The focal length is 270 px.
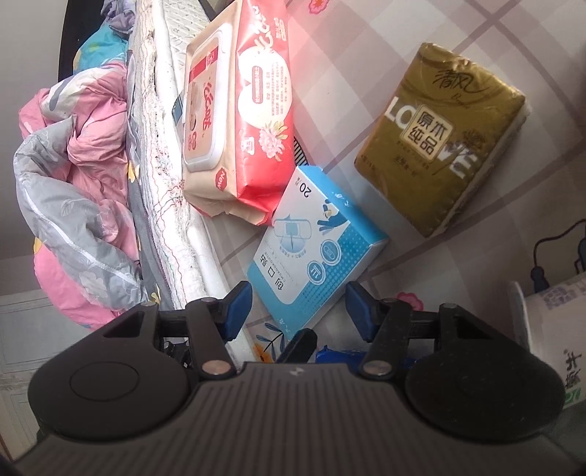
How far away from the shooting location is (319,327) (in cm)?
21.1

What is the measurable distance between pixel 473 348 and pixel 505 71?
0.121 m

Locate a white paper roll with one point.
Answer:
[557,330]

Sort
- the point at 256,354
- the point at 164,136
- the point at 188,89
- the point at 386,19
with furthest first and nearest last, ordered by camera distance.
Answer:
the point at 164,136
the point at 256,354
the point at 188,89
the point at 386,19

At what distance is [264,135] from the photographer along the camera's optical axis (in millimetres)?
176

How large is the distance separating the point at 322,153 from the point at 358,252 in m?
0.074

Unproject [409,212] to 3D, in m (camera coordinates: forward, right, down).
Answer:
(0.115, 0.050, -0.005)

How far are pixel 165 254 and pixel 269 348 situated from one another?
6.76 inches

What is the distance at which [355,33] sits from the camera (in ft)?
0.477

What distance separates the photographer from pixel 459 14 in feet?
0.307

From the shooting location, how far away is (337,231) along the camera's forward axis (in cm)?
15.9

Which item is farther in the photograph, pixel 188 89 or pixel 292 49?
pixel 188 89

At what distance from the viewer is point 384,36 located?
13.2cm

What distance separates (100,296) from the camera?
64.2cm

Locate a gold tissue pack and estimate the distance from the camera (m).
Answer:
(443, 136), 0.096 m

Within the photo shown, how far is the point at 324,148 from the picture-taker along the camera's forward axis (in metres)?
0.182

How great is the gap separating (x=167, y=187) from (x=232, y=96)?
0.219 m

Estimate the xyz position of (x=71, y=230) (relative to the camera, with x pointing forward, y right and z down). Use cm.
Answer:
(53.6, -58.0, 1.6)

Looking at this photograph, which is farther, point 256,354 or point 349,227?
point 256,354
